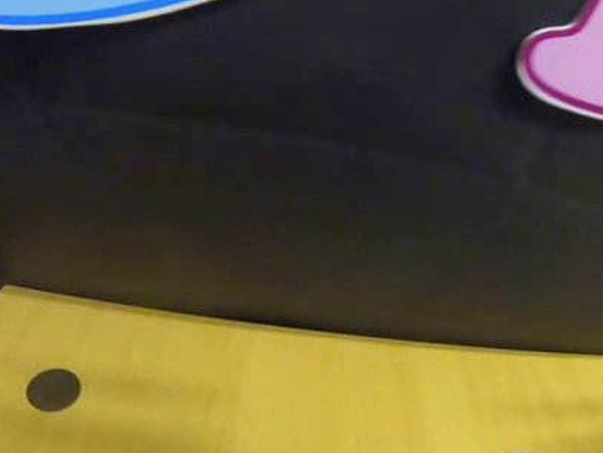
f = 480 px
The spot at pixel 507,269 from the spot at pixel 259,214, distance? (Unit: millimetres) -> 212 mm
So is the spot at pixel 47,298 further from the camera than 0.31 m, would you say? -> yes
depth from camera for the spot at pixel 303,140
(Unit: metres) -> 0.302 m
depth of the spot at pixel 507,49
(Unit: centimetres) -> 23.9 cm
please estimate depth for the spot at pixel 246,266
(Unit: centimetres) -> 40.1 cm
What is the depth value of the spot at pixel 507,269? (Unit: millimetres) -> 375 mm
